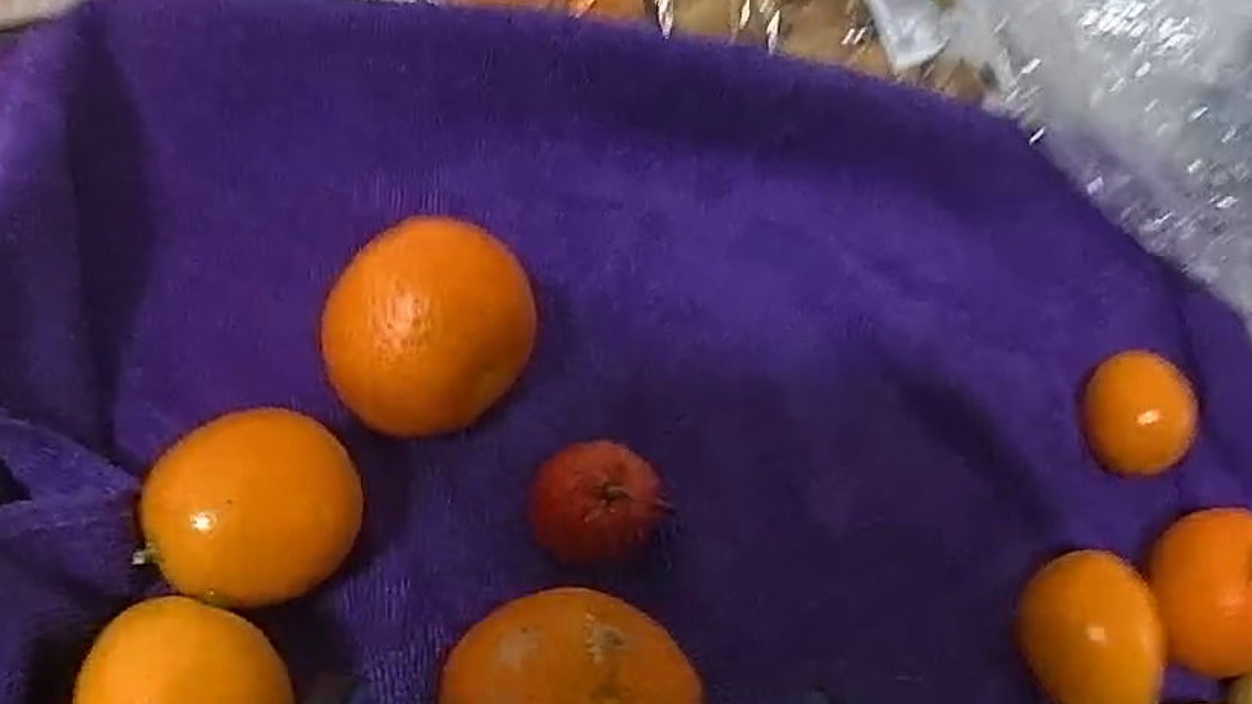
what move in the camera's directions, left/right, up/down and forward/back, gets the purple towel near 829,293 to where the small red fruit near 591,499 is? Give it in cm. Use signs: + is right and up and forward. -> [-6.0, -4.9, -6.7]
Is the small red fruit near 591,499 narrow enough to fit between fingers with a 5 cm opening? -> yes
